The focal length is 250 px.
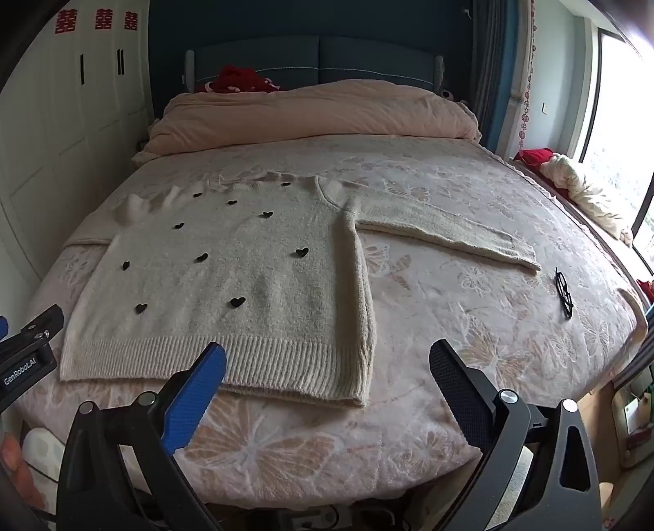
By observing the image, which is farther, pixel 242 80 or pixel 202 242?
pixel 242 80

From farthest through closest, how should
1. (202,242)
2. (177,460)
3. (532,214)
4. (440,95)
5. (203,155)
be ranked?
(440,95), (203,155), (532,214), (202,242), (177,460)

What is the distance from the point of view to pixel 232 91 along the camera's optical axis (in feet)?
3.261

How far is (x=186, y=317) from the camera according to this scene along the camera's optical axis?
28.6cm

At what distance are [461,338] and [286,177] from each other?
1.682 ft

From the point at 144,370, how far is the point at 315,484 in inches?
8.72

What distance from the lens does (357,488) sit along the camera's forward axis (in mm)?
174

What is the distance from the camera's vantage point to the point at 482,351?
0.271 metres

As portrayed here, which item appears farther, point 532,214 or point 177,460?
point 532,214

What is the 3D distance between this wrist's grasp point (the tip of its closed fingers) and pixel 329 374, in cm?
12.9

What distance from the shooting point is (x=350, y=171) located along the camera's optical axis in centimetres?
65.6

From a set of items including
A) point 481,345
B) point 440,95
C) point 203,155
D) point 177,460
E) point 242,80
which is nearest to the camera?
point 177,460

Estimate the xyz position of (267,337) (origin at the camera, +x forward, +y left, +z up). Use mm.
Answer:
(274, 69, -69)

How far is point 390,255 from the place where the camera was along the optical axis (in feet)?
1.321

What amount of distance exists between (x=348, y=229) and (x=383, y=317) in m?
0.162

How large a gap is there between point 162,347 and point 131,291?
0.135 meters

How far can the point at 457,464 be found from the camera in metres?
0.185

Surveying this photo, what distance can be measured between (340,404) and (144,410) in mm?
198

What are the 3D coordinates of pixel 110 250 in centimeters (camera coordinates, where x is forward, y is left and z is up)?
(36.7, 43.7, 5.0)

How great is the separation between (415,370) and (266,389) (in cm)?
16.1

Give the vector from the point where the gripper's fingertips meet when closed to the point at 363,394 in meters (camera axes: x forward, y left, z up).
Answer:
(0.088, -0.032, -0.074)

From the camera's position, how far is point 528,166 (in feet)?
4.222

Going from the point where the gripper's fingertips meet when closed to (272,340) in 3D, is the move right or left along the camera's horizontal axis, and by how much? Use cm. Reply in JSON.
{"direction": "left", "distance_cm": 6.4}

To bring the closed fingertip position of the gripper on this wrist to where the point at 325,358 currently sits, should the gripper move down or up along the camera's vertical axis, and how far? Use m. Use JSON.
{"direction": "down", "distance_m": 0.050}

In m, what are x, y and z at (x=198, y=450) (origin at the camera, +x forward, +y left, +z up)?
(0.183, 0.129, -0.173)

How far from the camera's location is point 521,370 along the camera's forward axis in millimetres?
247
